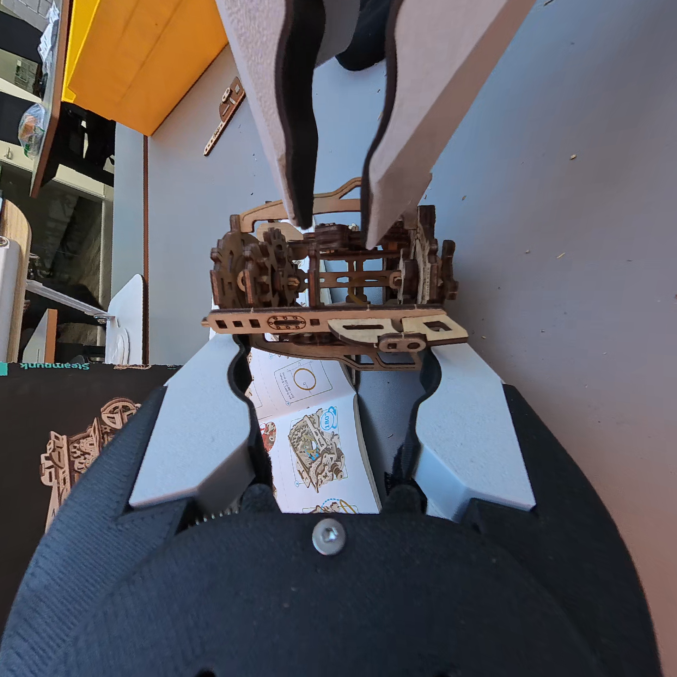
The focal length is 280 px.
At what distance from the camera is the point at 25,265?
1.072 feet

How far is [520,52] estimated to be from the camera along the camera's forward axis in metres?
0.136

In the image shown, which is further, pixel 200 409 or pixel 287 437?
pixel 287 437

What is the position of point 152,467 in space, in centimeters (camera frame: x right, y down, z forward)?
(-4.3, 3.0, 6.6)

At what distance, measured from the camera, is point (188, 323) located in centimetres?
32.2

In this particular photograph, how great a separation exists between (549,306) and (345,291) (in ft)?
0.361

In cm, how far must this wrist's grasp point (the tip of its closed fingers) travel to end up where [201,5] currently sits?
37.1

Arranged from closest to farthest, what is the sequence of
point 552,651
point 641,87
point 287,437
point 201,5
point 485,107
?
point 552,651 → point 641,87 → point 485,107 → point 287,437 → point 201,5

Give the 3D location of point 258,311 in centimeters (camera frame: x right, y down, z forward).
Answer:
(-2.8, -0.9, 9.9)

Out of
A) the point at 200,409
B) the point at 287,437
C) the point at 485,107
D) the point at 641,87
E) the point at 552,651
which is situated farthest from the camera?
the point at 287,437

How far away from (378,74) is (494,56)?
0.589ft

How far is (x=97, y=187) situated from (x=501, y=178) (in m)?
5.470

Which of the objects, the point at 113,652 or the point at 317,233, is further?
the point at 317,233

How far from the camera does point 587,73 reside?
120 millimetres

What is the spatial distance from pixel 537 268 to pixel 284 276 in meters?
0.110

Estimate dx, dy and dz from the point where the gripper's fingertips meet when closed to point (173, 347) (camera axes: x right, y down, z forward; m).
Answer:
(-0.197, 0.026, 0.188)

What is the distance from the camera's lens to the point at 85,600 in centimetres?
4.6

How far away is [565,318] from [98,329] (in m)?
4.563

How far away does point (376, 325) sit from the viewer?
0.095 metres

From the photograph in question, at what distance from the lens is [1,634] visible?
0.589ft

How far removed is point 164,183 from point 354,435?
0.450 metres

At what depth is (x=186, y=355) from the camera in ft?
1.044

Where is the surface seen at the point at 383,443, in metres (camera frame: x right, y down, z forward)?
(0.026, 0.060, 0.162)

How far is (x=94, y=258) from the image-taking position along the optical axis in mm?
3961

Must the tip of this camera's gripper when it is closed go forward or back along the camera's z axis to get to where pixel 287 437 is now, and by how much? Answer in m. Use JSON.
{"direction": "forward", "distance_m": 0.047}

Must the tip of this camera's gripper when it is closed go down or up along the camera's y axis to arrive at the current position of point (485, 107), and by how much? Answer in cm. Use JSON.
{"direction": "up", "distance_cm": 10.3}

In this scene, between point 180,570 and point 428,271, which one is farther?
point 428,271
